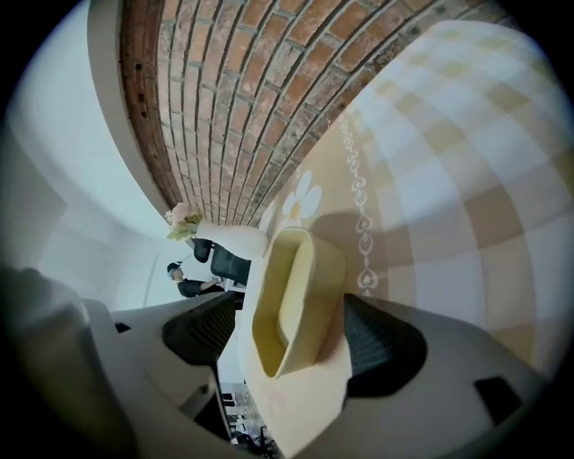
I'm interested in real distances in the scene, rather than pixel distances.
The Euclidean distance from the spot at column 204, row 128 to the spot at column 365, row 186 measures 54 cm.
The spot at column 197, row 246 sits 120 cm from the camera.
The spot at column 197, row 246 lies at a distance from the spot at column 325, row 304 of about 144 cm.
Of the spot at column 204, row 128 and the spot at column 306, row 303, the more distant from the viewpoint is the spot at column 204, row 128.
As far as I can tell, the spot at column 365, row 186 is 13 cm from the camera.
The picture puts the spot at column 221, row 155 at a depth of 48 cm.
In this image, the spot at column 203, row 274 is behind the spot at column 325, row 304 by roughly 208 cm.
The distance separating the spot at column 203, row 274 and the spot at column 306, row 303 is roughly 274 cm.
